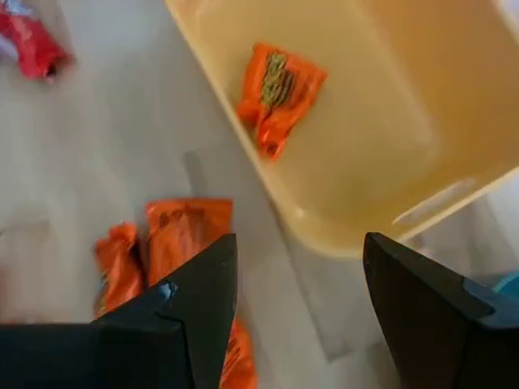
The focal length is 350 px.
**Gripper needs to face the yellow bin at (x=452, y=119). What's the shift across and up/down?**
3.9 inches to the right and 0.8 inches up

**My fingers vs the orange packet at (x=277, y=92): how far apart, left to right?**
0.4 inches to the left

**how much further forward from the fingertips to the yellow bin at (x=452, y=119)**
5.0 inches

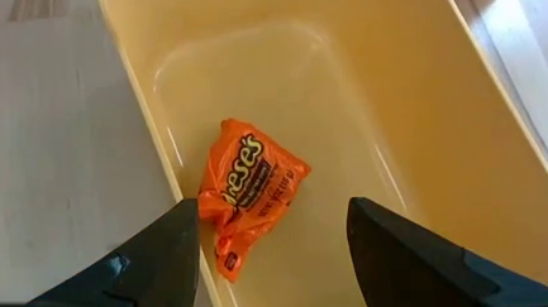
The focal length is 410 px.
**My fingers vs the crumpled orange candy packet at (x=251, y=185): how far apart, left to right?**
0.3 inches to the left

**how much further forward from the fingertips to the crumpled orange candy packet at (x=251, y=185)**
3.3 inches

